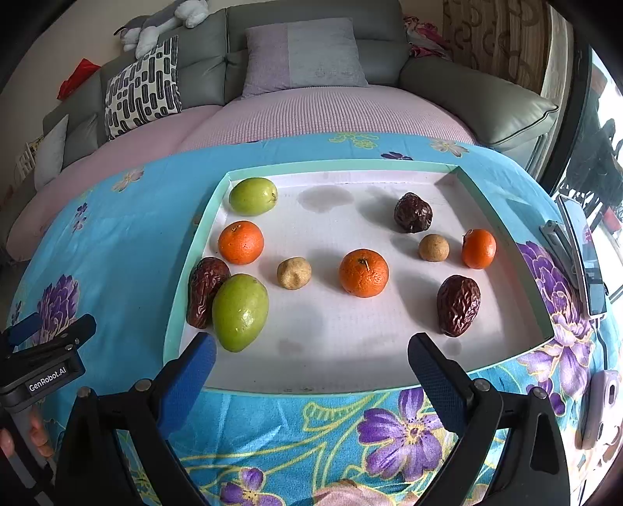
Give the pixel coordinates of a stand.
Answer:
[562,252]

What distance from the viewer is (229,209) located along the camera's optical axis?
25.5 cm

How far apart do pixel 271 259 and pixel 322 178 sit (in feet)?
0.41

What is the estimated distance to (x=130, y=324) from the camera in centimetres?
17.7

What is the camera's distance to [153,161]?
0.38 metres

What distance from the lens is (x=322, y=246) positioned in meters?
0.21

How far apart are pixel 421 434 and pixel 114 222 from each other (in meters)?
0.46

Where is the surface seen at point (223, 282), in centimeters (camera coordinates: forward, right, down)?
(17.0, -6.5, 1.1)

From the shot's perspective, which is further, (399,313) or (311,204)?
(311,204)

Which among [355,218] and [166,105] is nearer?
[355,218]

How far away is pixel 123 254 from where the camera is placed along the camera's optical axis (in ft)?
0.77

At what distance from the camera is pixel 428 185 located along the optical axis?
0.867ft

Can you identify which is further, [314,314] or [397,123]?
[397,123]

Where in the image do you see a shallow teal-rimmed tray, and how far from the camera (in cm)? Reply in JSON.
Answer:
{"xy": [343, 166], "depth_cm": 25.7}

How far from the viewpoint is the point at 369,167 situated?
10.10 inches

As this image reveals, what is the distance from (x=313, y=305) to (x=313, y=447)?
0.10 metres

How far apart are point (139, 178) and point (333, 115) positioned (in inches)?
16.23

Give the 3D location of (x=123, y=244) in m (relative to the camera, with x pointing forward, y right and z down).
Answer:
(0.247, -0.249, -0.031)

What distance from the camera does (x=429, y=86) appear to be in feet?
1.77
